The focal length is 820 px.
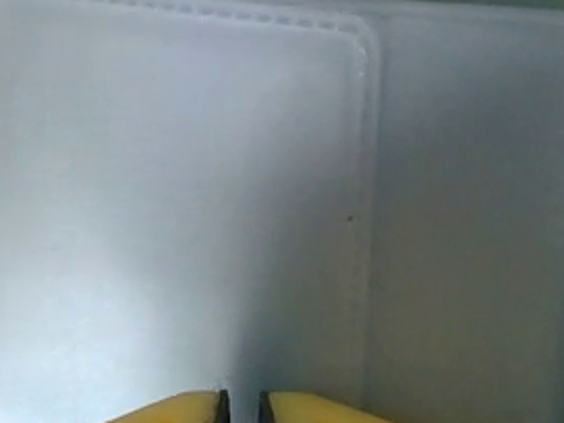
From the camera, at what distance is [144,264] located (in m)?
0.102

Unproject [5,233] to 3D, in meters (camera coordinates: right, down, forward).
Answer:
(-0.038, 0.003, 0.110)

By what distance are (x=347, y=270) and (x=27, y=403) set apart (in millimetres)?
54

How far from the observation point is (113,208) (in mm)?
102

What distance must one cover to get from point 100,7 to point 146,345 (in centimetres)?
4.3

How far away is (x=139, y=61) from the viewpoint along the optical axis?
0.095 m

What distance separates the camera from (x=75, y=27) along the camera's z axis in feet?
0.319

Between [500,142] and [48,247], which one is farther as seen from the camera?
[48,247]

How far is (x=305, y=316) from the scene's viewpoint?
0.096m

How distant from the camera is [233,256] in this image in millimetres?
97

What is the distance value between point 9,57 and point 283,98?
3.8cm

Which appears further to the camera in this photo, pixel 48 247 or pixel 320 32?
pixel 48 247

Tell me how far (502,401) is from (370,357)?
1.5 cm

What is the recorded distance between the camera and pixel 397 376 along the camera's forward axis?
94 mm

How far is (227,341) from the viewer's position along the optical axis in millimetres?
101

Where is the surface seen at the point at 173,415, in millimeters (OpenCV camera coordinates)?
(-11, 20, 85)

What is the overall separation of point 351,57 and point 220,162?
0.020 meters

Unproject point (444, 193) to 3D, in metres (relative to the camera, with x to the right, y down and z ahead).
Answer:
(0.017, -0.002, 0.085)

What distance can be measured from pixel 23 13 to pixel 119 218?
29 mm

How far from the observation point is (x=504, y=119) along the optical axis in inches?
3.18
